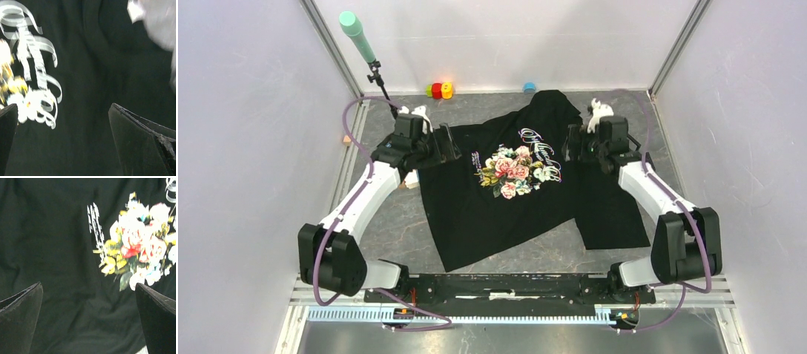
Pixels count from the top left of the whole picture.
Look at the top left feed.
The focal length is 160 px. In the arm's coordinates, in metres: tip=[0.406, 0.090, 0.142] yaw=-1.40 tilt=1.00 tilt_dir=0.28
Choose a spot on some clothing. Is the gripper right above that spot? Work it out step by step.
Clothing: at (94, 73)
Where the gripper would land: (76, 105)
Gap right in the picture ≈ 0.030 m
Gap up in the picture ≈ 0.054 m
Picture right, in the arm's axes = (cos(yaw), sin(yaw)) = (cos(-1.40), sin(-1.40)) = (0.170, -0.985)
Picture up, in the arm's axes = (-sin(yaw), cos(yaw)) = (0.985, 0.170)
Move = gap right · picture right + gap up · picture up = 0.030 · (0.170, -0.985) + 0.054 · (0.985, 0.170) = (0.058, -0.020) m
New position = tip + move = (0.406, 0.090) + (0.058, -0.020) = (0.464, 0.070) m
Length of the move = √(0.058² + (-0.020)²) = 0.061 m
Lined up (within 0.02 m)? 0.061 ≥ 0.02, so no
